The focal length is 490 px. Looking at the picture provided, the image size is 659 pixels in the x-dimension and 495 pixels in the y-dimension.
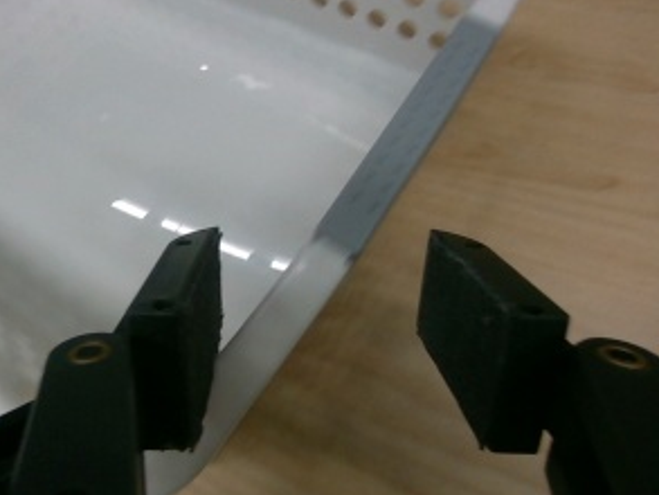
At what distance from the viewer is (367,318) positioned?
183 mm

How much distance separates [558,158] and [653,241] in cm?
4.7

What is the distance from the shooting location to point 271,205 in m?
0.200

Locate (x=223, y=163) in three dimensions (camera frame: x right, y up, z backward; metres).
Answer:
(-0.046, 0.037, -0.209)

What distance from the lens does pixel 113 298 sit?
0.594 ft

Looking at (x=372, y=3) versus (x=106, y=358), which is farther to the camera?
(x=372, y=3)

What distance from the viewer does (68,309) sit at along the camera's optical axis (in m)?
0.178

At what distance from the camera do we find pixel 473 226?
7.94 inches

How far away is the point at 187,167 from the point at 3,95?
111 mm

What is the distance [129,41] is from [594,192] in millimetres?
229

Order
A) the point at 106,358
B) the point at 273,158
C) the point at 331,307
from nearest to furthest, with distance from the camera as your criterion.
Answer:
the point at 106,358 → the point at 331,307 → the point at 273,158

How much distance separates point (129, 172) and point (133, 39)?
3.32 inches

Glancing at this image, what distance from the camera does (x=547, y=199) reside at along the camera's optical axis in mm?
208

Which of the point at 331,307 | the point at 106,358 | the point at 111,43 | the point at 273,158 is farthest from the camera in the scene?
the point at 111,43

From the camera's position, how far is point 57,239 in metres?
0.192

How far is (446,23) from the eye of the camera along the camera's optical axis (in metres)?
0.205

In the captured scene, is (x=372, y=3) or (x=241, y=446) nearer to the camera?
(x=241, y=446)

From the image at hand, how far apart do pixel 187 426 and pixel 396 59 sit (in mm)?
198

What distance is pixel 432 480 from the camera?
0.159 metres

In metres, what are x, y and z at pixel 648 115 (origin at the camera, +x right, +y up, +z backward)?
(0.138, 0.057, -0.229)

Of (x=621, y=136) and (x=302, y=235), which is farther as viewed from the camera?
(x=621, y=136)

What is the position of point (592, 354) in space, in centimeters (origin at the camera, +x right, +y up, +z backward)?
(3.6, -1.5, -7.2)

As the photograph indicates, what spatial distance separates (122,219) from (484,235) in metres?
0.147
